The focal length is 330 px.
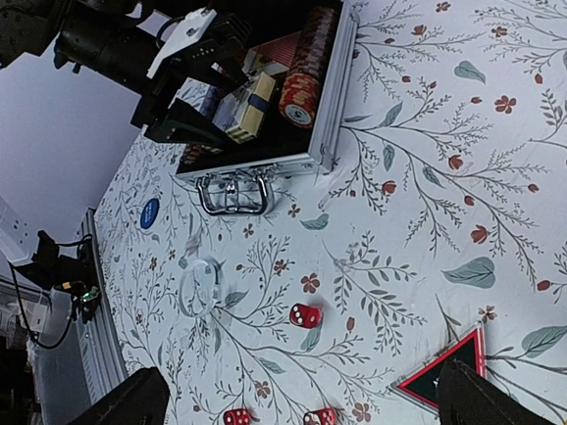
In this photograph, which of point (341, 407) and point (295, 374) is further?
point (295, 374)

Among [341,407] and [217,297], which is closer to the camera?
[341,407]

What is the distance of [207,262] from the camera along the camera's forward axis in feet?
1.10

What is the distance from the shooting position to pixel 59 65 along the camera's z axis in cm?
25.1

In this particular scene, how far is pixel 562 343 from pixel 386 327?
11.3 cm

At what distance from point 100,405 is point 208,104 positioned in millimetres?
371

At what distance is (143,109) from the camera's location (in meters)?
0.27

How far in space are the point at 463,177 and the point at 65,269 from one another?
0.63 meters

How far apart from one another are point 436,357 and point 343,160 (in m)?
0.17

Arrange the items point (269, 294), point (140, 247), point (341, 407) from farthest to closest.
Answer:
point (140, 247)
point (269, 294)
point (341, 407)

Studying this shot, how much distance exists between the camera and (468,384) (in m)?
0.08

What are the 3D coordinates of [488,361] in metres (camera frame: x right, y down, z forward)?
(0.116, 0.085, 0.153)

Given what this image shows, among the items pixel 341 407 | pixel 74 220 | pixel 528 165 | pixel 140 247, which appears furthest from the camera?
pixel 74 220

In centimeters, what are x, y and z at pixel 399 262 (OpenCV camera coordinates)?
(7.8, 3.4, 21.3)

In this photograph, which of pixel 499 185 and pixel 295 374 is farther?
pixel 295 374

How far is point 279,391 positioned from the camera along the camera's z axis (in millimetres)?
234

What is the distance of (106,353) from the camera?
440 millimetres

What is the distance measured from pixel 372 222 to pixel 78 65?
12.11 inches

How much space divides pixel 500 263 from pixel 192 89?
0.54 metres

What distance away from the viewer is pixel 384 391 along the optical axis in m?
0.19

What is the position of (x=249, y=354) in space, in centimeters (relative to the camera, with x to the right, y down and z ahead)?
(-2.9, 12.1, 26.6)

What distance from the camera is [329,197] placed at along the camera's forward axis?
273 millimetres

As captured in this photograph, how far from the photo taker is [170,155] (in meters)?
0.51
